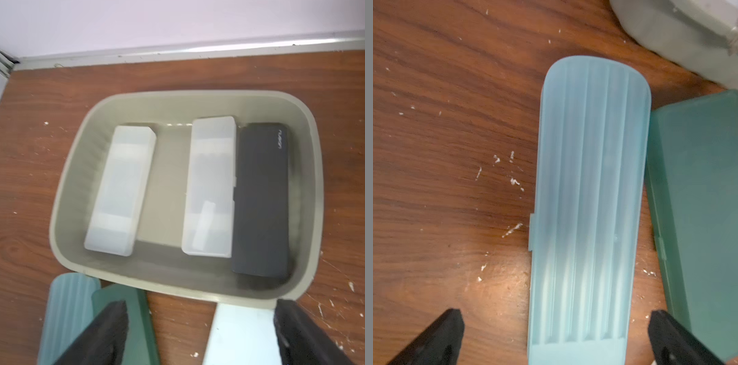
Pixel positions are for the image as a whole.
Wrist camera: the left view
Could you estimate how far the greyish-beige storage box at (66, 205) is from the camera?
35.6 cm
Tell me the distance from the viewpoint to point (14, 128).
52.7 cm
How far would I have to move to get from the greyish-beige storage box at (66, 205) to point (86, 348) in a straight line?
32.4 cm
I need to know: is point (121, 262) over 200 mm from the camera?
yes
